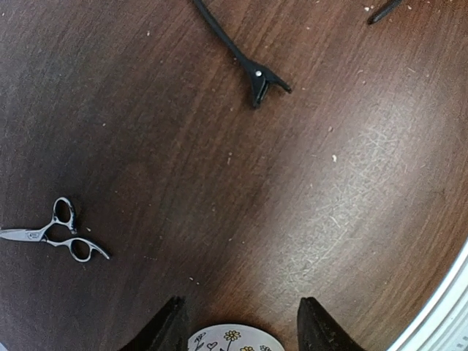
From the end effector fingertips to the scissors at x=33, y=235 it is 0.217 metres.
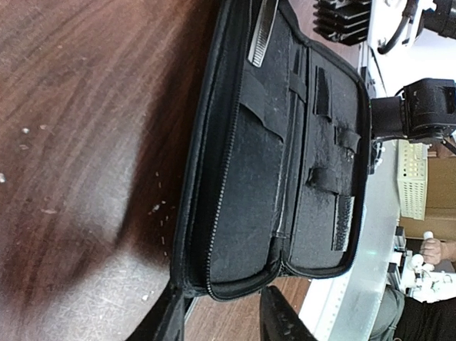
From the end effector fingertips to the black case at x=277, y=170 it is 0.101 metres.
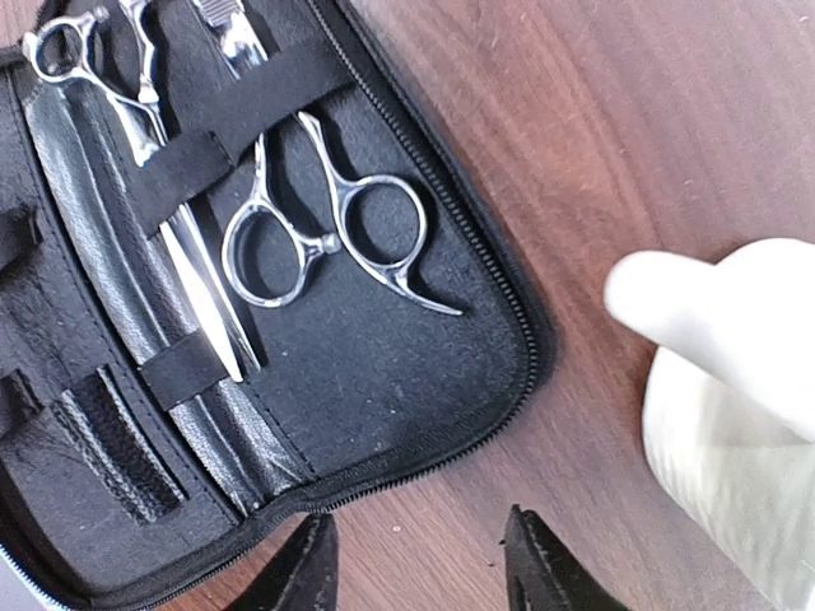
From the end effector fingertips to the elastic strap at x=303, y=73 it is 0.118 metres.
